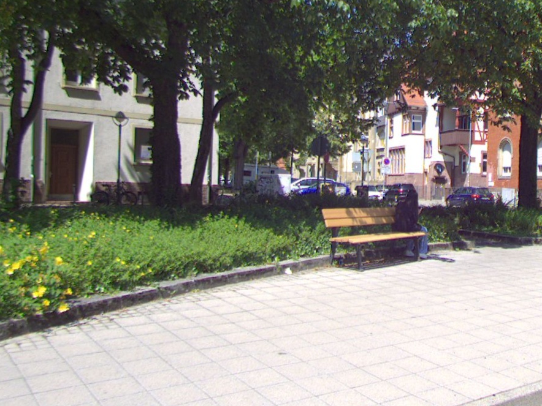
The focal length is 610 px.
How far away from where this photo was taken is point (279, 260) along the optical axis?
27.6 feet

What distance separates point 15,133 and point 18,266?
59.5 ft

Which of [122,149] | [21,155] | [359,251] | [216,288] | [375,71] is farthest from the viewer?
[122,149]

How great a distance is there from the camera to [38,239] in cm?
670

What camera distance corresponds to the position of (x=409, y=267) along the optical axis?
8.84m

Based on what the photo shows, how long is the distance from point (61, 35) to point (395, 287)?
6.61 m

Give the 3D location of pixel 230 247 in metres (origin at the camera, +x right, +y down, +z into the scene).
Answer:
(-0.50, 0.55, 8.04)

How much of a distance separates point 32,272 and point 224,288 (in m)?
2.11

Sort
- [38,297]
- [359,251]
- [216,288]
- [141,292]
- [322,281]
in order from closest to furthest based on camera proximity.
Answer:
[38,297] < [141,292] < [216,288] < [322,281] < [359,251]

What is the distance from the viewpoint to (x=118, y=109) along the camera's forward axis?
28.4 m

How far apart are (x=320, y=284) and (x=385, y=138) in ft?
198

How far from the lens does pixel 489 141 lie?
42.8 m

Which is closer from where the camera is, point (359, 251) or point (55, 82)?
point (359, 251)

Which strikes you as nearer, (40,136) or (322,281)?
(322,281)

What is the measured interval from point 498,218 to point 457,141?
39395 millimetres

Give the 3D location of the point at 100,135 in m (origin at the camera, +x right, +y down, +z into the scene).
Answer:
(-7.29, -2.85, 28.03)

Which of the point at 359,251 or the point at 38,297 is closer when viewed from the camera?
the point at 38,297

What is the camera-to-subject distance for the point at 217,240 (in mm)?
8208

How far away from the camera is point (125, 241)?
7.26m

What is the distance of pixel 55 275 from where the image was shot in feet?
18.7

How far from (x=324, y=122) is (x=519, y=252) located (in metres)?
40.8

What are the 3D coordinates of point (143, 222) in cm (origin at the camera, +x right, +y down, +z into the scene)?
(-167, 25, 859)

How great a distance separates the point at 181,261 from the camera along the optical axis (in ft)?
23.7
